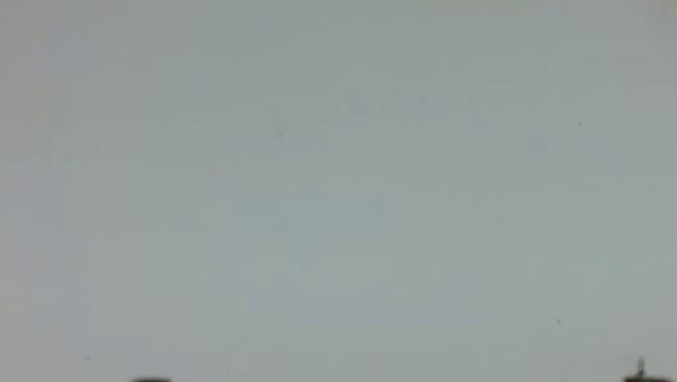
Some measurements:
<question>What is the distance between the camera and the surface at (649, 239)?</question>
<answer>Estimated at 12.9 inches.</answer>
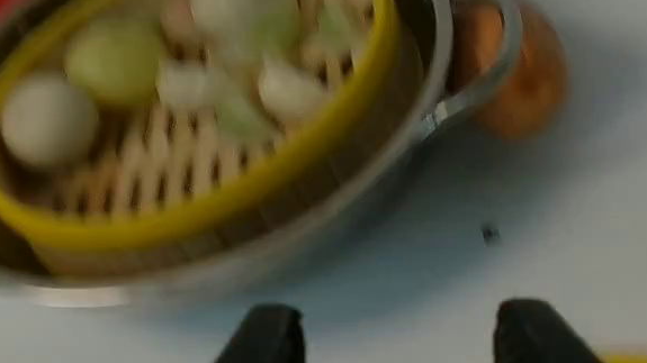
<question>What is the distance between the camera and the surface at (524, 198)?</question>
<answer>Estimated at 18.5 inches.</answer>
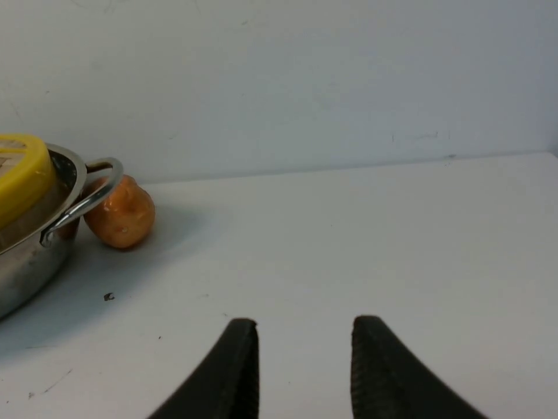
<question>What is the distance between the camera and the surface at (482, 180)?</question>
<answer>Estimated at 20.9 inches.</answer>
